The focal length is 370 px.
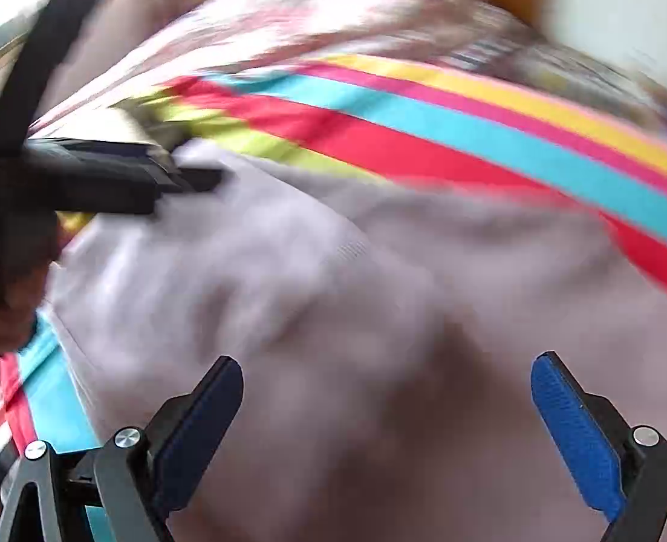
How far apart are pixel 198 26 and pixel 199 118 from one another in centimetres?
132.6

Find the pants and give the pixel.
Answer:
[386,312]

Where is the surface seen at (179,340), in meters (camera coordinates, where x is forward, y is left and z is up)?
(0.202, 0.090, -0.040)

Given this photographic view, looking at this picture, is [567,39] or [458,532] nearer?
[458,532]

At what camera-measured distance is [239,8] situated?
4.407ft

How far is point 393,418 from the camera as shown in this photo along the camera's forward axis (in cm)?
15.2

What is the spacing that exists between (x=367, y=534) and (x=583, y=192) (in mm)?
278

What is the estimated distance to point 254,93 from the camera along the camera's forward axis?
45.1 centimetres

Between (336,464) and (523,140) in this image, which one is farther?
(523,140)

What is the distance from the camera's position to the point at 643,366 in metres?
0.138

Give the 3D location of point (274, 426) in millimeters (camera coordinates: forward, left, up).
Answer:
(156, 28, -69)

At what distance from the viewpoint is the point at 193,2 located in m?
1.641

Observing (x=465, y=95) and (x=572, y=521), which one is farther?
(x=465, y=95)

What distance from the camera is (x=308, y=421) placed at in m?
0.155

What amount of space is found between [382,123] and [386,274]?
225mm

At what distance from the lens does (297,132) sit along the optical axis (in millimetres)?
356

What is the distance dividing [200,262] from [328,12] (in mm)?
1377

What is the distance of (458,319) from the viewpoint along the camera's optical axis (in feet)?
0.594
